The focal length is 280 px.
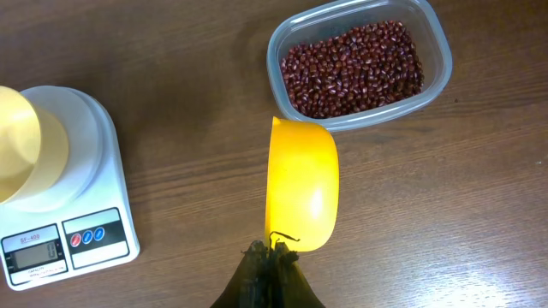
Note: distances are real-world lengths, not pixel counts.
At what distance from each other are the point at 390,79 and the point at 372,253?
18.2 centimetres

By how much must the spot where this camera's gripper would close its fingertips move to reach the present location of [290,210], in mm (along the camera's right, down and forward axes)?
(7, -14, 4)

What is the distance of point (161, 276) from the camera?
0.312 m

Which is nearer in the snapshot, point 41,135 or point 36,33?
point 41,135

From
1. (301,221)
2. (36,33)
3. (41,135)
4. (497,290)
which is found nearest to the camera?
(301,221)

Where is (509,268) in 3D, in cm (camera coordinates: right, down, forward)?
(24.4, 11.8, 28.3)

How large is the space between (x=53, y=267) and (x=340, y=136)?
1.162 ft

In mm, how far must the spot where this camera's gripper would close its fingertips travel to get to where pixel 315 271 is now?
229

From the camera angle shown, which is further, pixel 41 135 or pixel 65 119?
pixel 65 119

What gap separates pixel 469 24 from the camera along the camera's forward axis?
32.4cm

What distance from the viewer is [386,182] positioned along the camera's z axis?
12.01 inches

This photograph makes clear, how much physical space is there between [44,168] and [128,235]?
0.347 feet

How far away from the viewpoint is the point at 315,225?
0.101m

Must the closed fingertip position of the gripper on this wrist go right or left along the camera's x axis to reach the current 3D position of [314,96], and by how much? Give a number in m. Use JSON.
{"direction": "right", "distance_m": 0.044}

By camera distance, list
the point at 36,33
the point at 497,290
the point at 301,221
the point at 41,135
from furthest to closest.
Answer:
the point at 36,33 → the point at 497,290 → the point at 41,135 → the point at 301,221

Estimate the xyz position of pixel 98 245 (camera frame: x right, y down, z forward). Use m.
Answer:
(-0.192, 0.102, 0.305)

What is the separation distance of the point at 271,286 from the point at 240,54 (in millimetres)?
315

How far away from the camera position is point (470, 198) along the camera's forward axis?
0.295 meters

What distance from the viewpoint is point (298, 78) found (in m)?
0.287

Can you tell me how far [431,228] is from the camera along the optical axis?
0.965ft

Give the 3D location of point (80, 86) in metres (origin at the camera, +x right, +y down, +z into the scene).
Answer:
(-0.247, -0.086, 0.356)

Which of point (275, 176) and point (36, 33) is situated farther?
point (36, 33)

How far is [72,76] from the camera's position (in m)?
0.360

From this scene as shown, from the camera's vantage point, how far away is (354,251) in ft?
0.978

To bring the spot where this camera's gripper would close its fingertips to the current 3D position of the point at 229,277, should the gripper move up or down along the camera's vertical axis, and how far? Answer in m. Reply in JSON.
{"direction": "down", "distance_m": 0.102}

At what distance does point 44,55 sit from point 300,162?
43.4 centimetres

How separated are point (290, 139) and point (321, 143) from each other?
0.039 feet
